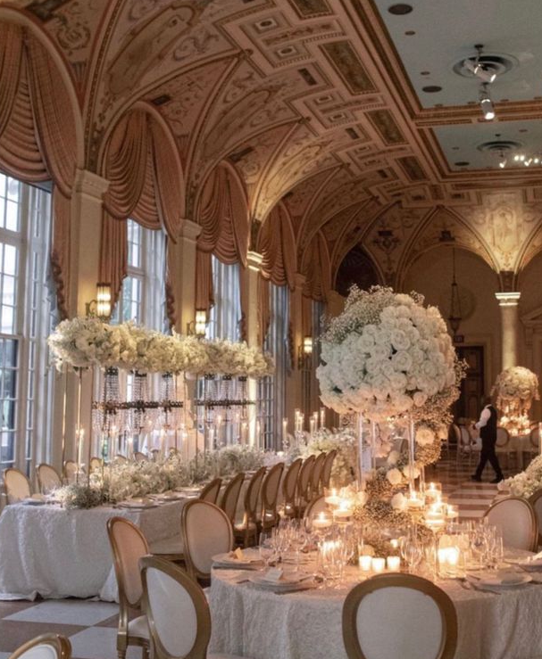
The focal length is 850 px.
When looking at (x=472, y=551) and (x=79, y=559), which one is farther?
(x=79, y=559)

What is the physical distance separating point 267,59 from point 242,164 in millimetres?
3480

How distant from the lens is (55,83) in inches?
372

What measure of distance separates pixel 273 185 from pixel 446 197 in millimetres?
5254

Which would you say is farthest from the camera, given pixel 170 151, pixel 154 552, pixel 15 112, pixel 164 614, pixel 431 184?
pixel 431 184

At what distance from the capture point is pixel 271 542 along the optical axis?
4.52 meters

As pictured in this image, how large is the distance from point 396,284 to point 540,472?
15.1 meters

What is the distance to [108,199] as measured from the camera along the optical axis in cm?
1046

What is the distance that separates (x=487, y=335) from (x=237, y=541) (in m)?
16.1

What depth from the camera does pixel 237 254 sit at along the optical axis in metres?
14.7

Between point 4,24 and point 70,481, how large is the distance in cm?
457

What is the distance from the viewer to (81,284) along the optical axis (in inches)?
386

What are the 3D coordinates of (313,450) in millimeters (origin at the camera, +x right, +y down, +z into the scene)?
(592, 1676, 11670)

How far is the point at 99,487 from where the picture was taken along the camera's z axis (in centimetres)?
699

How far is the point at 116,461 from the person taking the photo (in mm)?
7760

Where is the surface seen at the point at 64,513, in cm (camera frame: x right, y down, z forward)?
(-163, 146, 674)

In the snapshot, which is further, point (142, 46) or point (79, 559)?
point (142, 46)

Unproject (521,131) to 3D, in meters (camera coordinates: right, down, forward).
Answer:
(4.29, -3.40, 14.48)

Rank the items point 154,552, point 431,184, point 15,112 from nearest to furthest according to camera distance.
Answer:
point 154,552
point 15,112
point 431,184

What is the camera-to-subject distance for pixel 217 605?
3990mm

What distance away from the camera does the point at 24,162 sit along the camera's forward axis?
29.5 ft

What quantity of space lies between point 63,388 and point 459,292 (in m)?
15.3

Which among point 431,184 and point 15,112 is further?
point 431,184
